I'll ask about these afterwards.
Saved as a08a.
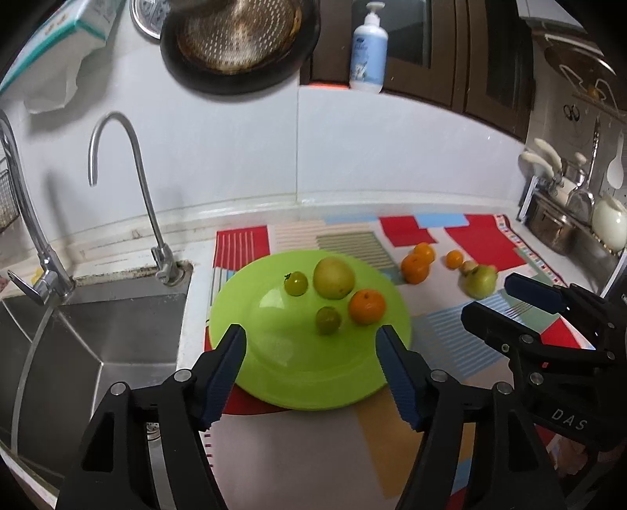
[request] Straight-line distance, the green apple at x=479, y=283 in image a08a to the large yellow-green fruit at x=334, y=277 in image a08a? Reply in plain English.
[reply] Measured in 3D, the distance from the green apple at x=479, y=283 in image a08a to the large yellow-green fruit at x=334, y=277 in image a08a is 209 millimetres.
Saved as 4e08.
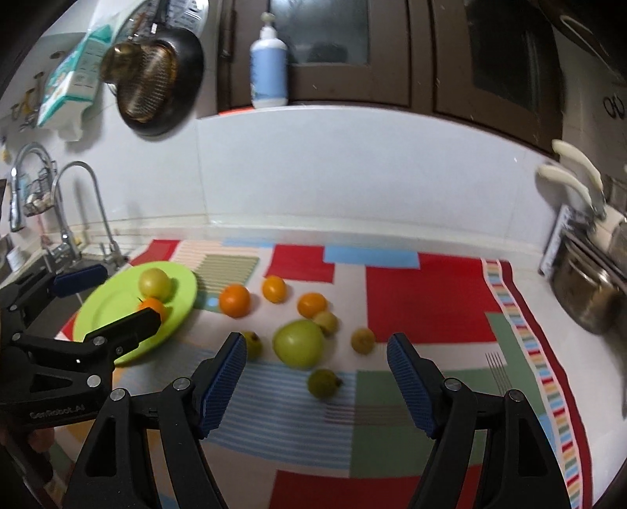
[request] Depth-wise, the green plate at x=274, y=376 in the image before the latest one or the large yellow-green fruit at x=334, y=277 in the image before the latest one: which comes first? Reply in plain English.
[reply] Of the green plate at x=274, y=376 in the image before the latest one and the large yellow-green fruit at x=334, y=277 in the image before the latest one, the one in front from the camera's view is the green plate.
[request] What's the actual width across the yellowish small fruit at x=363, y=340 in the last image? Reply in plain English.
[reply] A gripper closing on the yellowish small fruit at x=363, y=340 in the last image needs an opening of about 26 millimetres.
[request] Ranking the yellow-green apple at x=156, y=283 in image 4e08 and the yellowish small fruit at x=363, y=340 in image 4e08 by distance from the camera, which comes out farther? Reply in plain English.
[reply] Of the yellow-green apple at x=156, y=283 in image 4e08 and the yellowish small fruit at x=363, y=340 in image 4e08, the more remote from the camera is the yellow-green apple.
